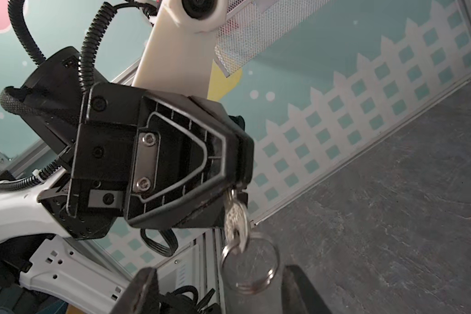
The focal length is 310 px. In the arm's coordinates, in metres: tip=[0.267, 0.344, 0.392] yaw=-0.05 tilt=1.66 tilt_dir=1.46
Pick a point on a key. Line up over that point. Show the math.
Key: at (235, 224)
Where the gripper would land: below the image
Offset right in the image ≈ 0.008 m
Offset up in the image ≈ 0.024 m
Image right, in the arm's axes = (cos(yaw), sin(yaw)) = (cos(-0.05), sin(-0.05)) = (0.999, -0.050)
Image up, in the arm's axes = (-sin(yaw), cos(yaw)) = (0.050, 0.999)
Move = offset right × image right + offset up × image up = 0.008 × (0.999, -0.050) + 0.024 × (0.050, 0.999) = (0.009, 0.024) m
Goal = tip + move = (0.267, 0.344) + (0.009, 0.024) = (0.276, 0.368) m
Length of the move = √(0.009² + 0.024²) = 0.026 m
Already lined up (within 0.02 m)? 0.026 ≥ 0.02, so no
